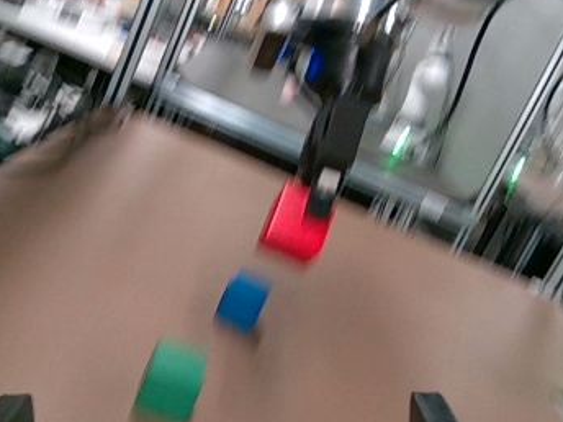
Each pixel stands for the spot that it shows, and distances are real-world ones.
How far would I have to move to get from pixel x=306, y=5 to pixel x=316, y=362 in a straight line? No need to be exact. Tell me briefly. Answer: Around 45 cm.
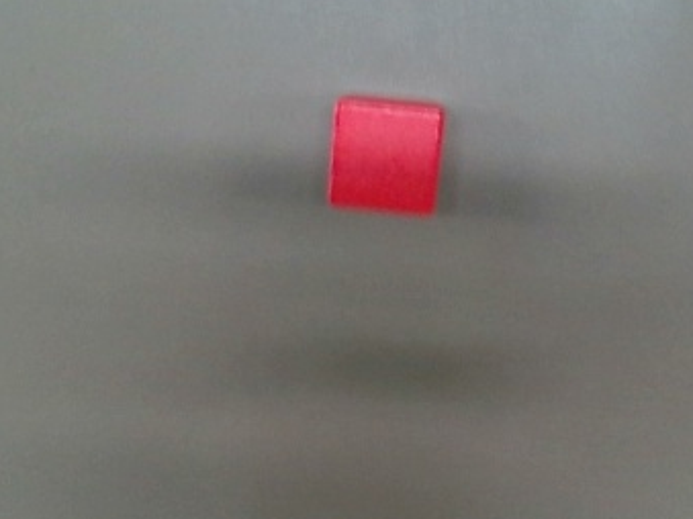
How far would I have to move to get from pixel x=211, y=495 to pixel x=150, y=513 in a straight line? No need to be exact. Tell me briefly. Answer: Around 4 cm.
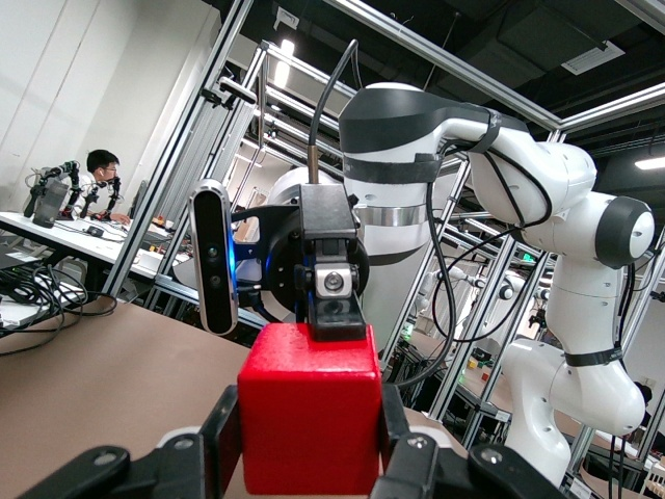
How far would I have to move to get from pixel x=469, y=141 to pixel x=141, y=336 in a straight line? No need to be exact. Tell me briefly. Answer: Around 95 cm.
